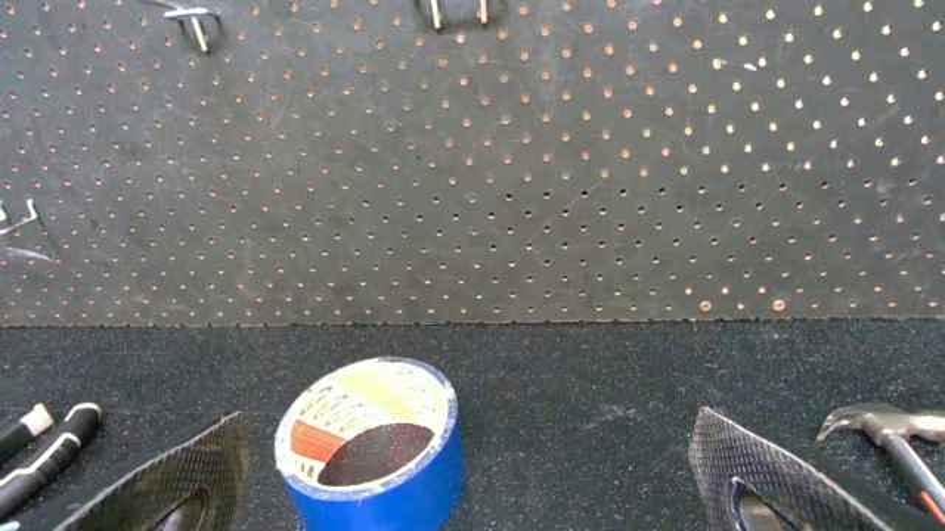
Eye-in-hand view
Question: After the blue tape roll at column 372, row 443 and the hammer at column 868, row 425 trade places, the hammer at column 868, row 425 ends up on which side of where it started in the image, right or left?
Answer: left

Question: Would pulling the hammer at column 868, row 425 toward the blue tape roll at column 372, row 443 mean dragging it to the right in the image?
Answer: no

